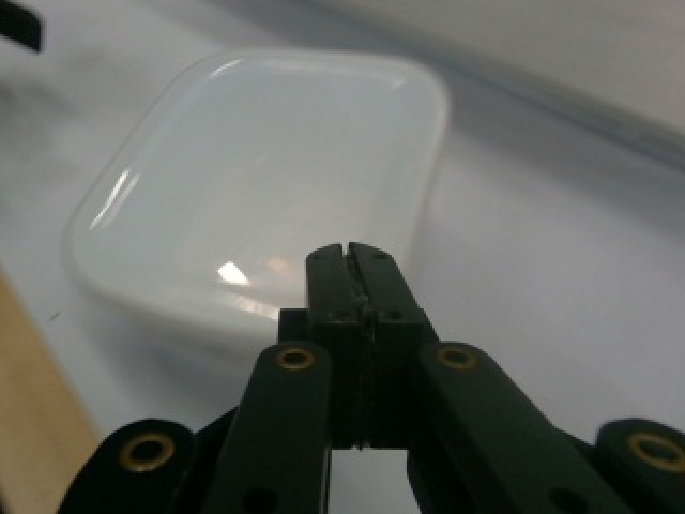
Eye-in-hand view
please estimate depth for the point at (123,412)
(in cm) 17.9 centimeters
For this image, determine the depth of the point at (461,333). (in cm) 18.8 centimeters
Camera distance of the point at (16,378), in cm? 20.2 centimeters
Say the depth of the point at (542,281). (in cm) 19.8 centimeters
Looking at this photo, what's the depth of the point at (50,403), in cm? 19.1 centimeters
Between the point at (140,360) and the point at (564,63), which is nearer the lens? The point at (140,360)
